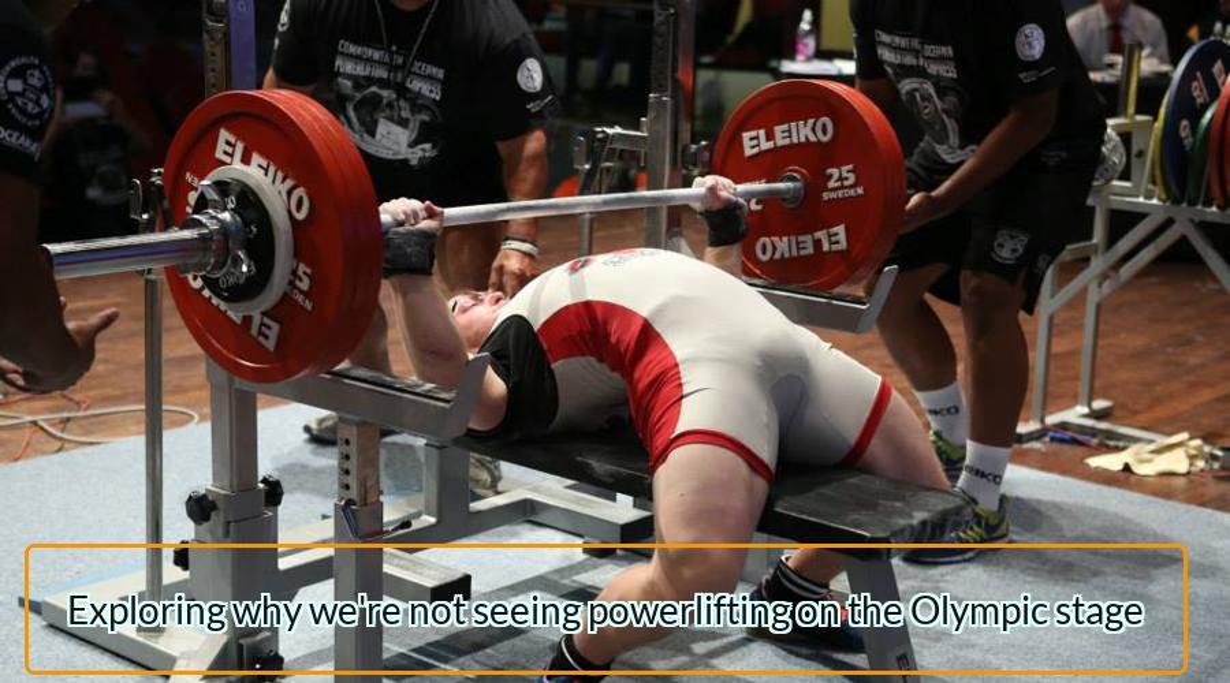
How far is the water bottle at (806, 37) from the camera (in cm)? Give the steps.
Edge pixels: (805, 8), (805, 61)
True span ≈ 29.3 cm
Span in the image = 61 − 8 = 53 px
Focal length ≈ 1500 px
Depth = focal length × true span / span in the image = 1500 × 29.3 / 53 = 829.2 cm
